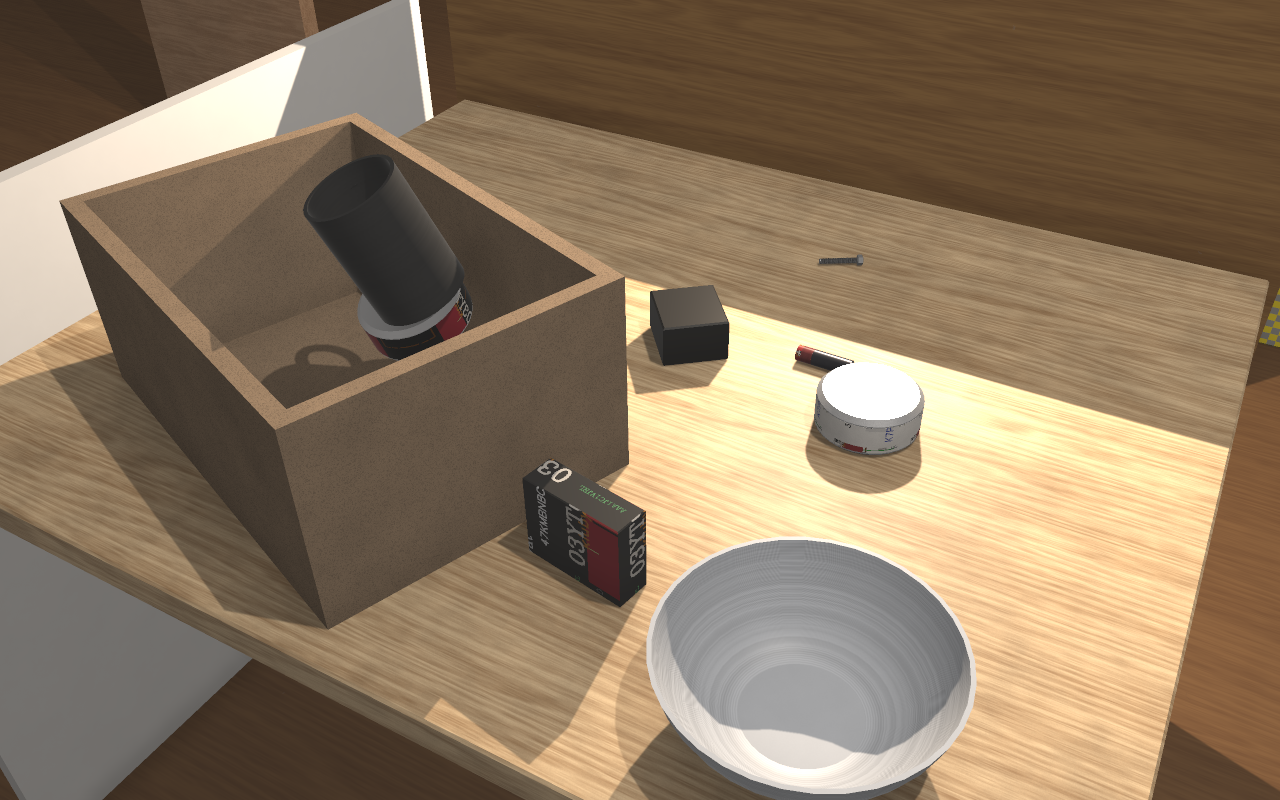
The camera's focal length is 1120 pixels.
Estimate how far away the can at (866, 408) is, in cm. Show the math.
Actual span ≈ 8.2 cm
Endpoints: (816, 400), (921, 417)
Apparent span = sqrt((921 - 816)^2 + (417 - 400)^2) = 106 px
Distance = focal length * actual span / apparent span = 1120 * 8.2 / 106 = 86.6 cm
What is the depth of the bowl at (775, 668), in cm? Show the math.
Actual span ≈ 18.7 cm
Endpoints: (648, 668), (975, 668)
Apparent span = 975 - 648 = 327 px
Distance = focal length * actual span / apparent span = 1120 * 18.7 / 327 = 64.0 cm
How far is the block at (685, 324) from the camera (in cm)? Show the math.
Actual span ≈ 6.7 cm
Endpoints: (651, 328), (728, 321)
Apparent span = sqrt((728 - 651)^2 + (328 - 321)^2) = 77 px
Distance = focal length * actual span / apparent span = 1120 * 6.7 / 77 = 97.5 cm
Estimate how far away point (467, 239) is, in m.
0.908
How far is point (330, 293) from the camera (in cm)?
106.4
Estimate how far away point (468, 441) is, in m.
0.750
